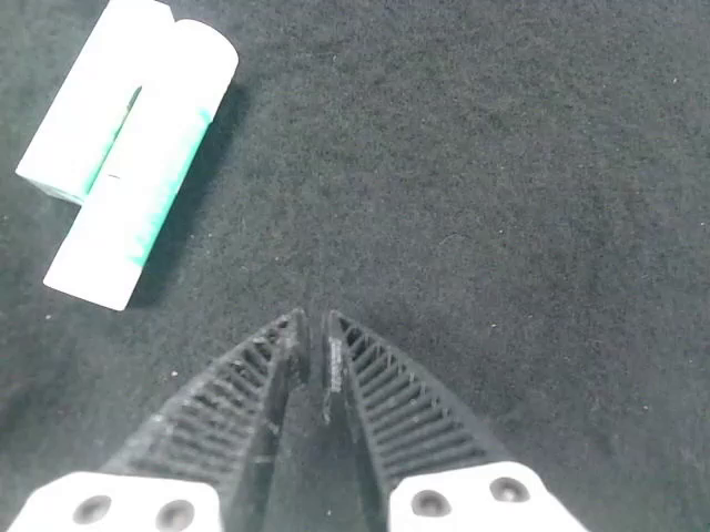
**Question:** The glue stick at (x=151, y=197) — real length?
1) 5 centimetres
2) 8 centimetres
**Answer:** 2)

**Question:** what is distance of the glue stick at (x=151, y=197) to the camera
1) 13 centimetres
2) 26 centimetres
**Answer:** 1)

